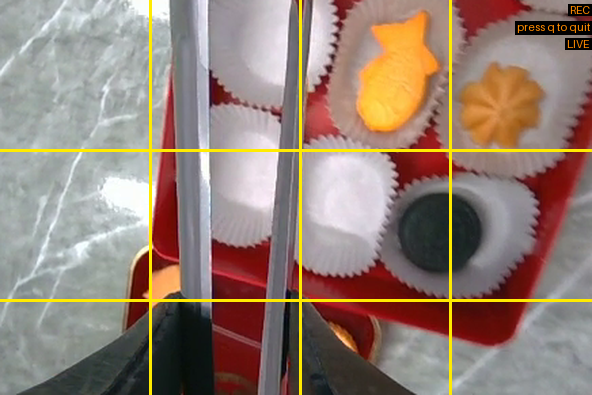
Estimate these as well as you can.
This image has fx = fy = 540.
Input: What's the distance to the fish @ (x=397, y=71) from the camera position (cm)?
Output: 28.0 cm
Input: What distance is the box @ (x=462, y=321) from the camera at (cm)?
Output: 28.0 cm
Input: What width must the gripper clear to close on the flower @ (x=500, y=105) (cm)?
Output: 4.1 cm
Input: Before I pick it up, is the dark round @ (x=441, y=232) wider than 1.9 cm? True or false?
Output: True
